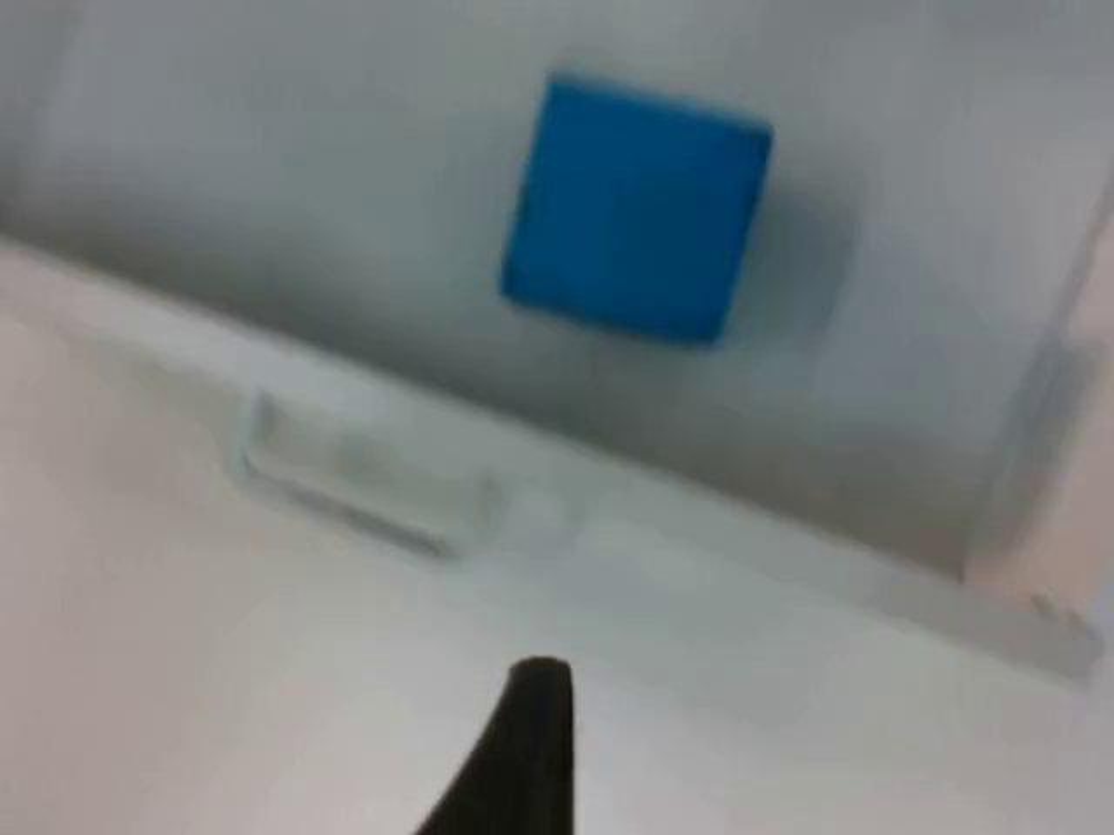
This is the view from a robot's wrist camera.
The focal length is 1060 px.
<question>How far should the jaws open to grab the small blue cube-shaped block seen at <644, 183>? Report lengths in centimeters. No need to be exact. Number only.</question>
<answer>5</answer>
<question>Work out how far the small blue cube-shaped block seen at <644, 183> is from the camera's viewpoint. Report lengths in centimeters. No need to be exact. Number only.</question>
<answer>23</answer>
